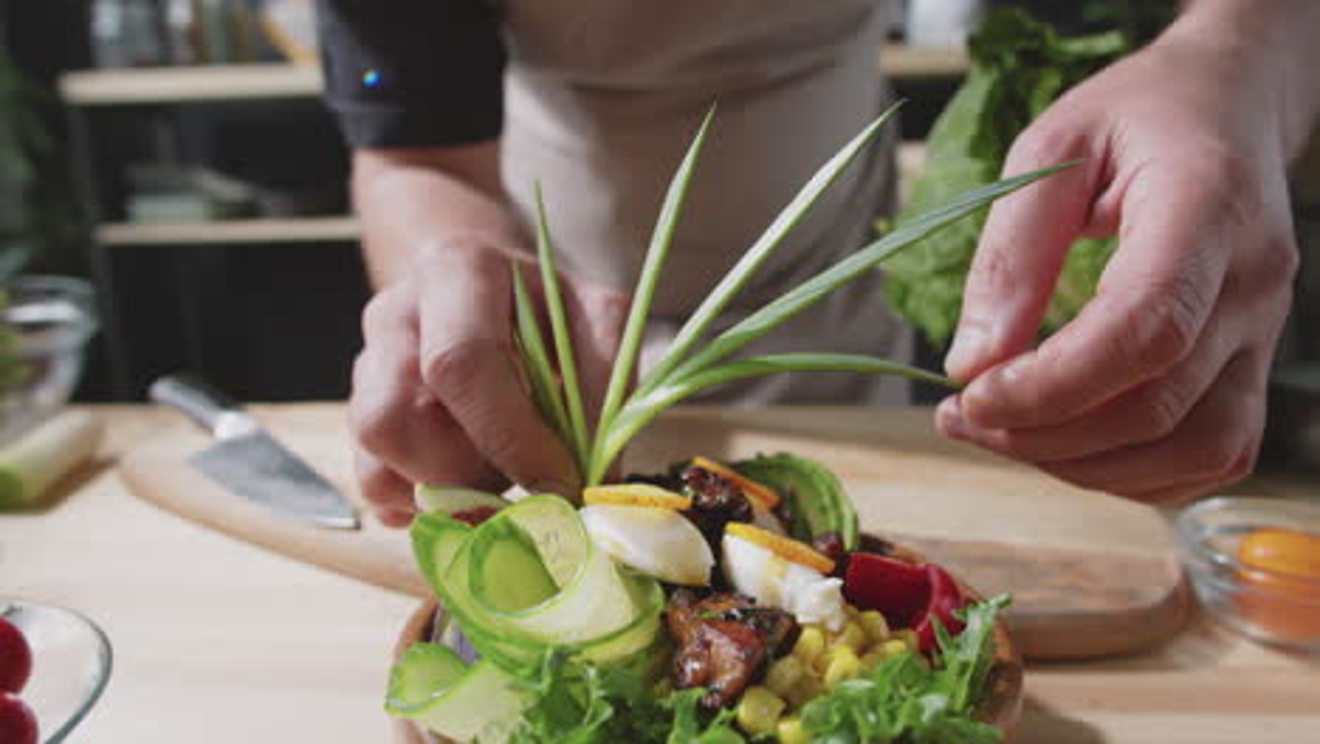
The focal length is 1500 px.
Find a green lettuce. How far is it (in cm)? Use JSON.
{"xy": [980, 159], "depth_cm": 66.2}
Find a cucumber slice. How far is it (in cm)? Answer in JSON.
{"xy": [537, 584], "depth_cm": 41.1}
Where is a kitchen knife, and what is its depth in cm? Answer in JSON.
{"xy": [252, 457], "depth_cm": 63.0}
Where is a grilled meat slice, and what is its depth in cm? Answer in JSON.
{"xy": [723, 643], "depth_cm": 38.2}
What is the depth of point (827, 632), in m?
0.400
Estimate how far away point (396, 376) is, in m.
0.501
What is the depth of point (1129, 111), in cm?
47.5
